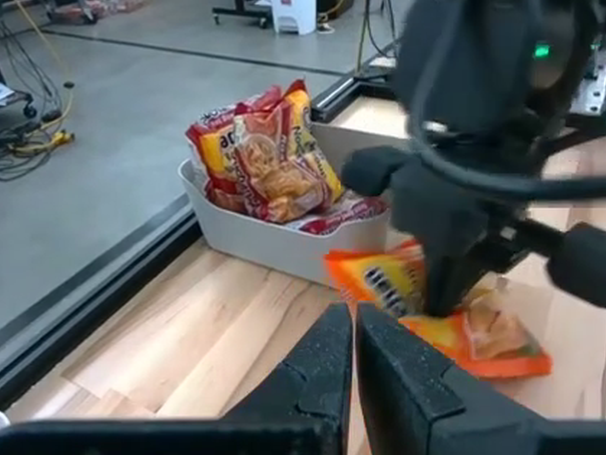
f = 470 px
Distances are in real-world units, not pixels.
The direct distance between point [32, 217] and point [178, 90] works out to 1554 mm.
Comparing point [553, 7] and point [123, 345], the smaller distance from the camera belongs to point [553, 7].
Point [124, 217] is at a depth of 2106 mm.
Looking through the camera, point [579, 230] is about 265 mm away.
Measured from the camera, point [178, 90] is 3339 mm away.
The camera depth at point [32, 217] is 2137 mm.
